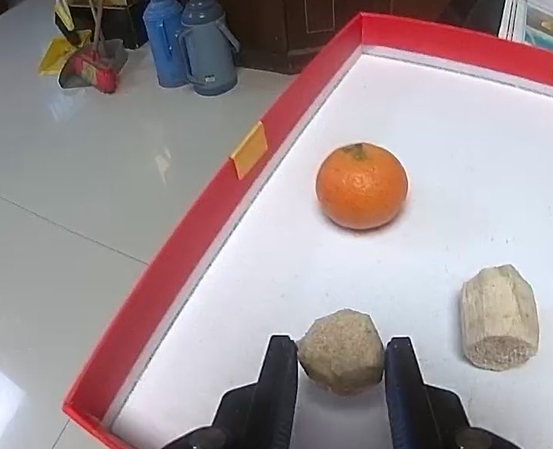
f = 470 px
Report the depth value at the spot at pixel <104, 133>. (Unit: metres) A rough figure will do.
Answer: About 1.55m from the camera.
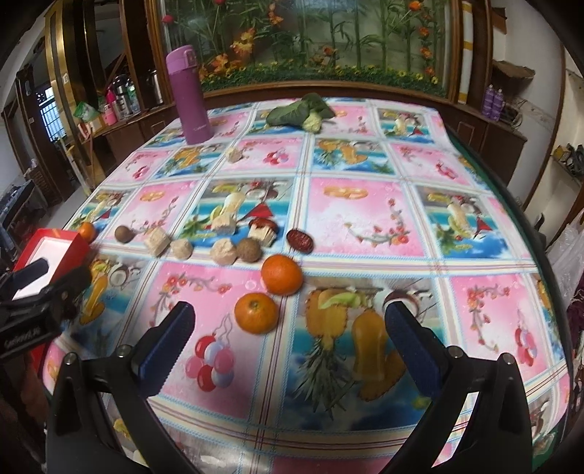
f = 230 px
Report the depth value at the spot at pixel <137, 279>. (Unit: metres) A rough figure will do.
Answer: About 0.20m from the camera.
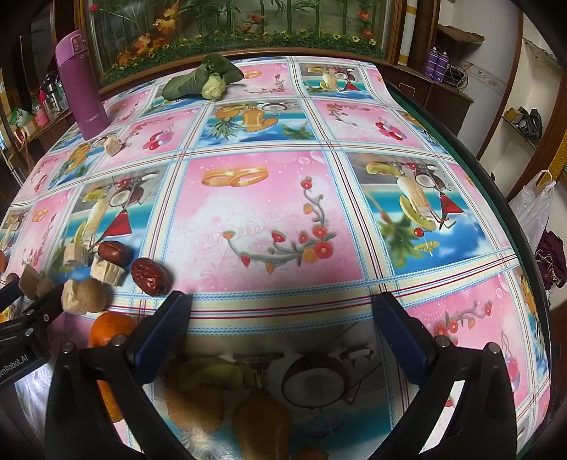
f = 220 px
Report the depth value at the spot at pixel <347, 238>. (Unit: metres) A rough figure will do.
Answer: About 0.14m from the camera.
